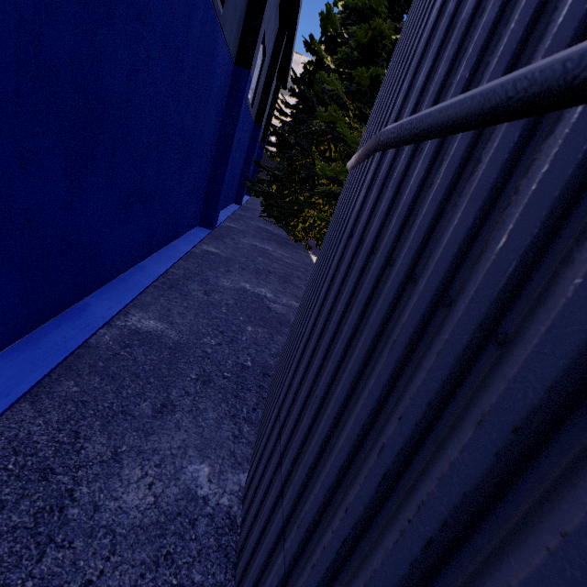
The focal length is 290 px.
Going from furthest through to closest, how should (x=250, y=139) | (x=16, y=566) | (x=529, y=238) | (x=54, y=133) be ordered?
(x=250, y=139), (x=54, y=133), (x=16, y=566), (x=529, y=238)

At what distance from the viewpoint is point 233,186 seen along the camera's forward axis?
17.2 meters

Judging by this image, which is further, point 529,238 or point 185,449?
point 185,449

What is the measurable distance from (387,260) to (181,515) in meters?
2.36

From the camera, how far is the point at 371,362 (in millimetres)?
1018

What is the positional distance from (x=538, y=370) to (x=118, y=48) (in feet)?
15.3

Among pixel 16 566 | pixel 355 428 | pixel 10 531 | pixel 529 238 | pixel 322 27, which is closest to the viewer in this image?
pixel 529 238

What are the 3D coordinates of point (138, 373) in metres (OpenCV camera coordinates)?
(-1.72, 0.90, 3.28)

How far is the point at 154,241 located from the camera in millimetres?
6367

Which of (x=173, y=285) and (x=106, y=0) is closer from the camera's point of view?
(x=106, y=0)

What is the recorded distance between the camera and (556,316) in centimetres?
48

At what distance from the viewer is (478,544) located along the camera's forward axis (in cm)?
50

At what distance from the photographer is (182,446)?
266 centimetres

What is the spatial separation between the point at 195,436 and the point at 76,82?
3587 millimetres

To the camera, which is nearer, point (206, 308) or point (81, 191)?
point (81, 191)

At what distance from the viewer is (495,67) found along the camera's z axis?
817 mm

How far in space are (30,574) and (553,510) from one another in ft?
8.40

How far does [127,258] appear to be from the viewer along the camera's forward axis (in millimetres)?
5184

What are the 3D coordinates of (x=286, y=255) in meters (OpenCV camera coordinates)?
(-0.26, -1.43, 11.05)

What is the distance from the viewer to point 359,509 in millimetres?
851

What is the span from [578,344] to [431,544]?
18.8 inches

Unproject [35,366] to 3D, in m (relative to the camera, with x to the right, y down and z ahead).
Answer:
(-2.52, 0.71, 2.86)

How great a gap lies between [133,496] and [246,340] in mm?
2623
